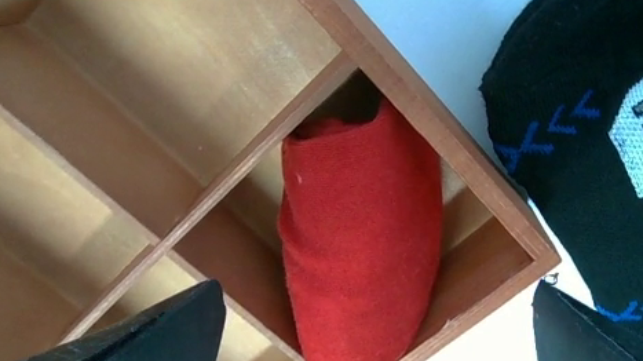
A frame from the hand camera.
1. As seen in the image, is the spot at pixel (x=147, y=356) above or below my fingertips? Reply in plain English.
In the image, the spot at pixel (x=147, y=356) is below the fingertips.
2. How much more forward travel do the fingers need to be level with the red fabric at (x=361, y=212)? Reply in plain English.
The approach-axis offset between the TCP and the red fabric at (x=361, y=212) is 2 cm.
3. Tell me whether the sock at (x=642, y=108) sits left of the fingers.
No.
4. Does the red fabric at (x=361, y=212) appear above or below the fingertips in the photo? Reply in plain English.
In the photo, the red fabric at (x=361, y=212) is above the fingertips.
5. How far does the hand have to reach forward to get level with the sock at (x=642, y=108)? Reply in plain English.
The remaining forward travel before the fingers are even with the sock at (x=642, y=108) is 7 cm.
